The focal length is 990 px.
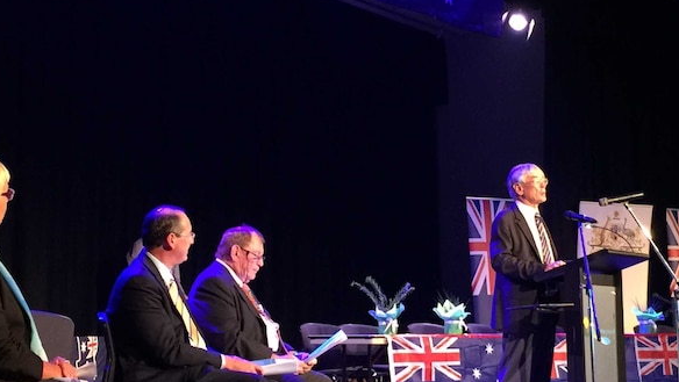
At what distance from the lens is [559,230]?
1088 centimetres

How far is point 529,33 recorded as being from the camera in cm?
1100

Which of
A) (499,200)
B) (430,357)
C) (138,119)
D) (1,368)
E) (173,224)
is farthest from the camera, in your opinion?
(499,200)

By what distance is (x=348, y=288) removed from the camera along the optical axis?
10155 mm

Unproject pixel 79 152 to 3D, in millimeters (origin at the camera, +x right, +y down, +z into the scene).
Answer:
(-2070, -307, 7817)

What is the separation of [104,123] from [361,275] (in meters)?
3.44

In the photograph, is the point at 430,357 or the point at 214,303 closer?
the point at 214,303

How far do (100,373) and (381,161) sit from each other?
4.82 metres

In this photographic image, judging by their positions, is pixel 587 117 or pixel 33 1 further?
pixel 587 117

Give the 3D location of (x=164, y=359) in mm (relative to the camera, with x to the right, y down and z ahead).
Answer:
(-660, 637, 3704)

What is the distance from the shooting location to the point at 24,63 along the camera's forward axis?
7.47 metres

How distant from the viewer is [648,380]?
318 inches

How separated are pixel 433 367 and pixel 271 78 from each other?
12.4ft

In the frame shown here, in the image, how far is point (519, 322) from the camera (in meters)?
5.10

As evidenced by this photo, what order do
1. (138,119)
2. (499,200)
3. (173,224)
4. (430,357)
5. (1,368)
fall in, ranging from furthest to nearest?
(499,200), (138,119), (430,357), (173,224), (1,368)

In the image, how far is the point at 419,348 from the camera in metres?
6.94

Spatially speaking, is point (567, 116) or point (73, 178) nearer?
point (73, 178)

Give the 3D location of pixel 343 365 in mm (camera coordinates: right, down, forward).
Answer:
(32, 1395, 7911)

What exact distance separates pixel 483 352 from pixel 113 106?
11.7 ft

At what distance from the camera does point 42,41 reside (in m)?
7.60

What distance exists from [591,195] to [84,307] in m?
5.96

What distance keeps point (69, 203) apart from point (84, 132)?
58 centimetres

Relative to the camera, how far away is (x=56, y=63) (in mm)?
7687
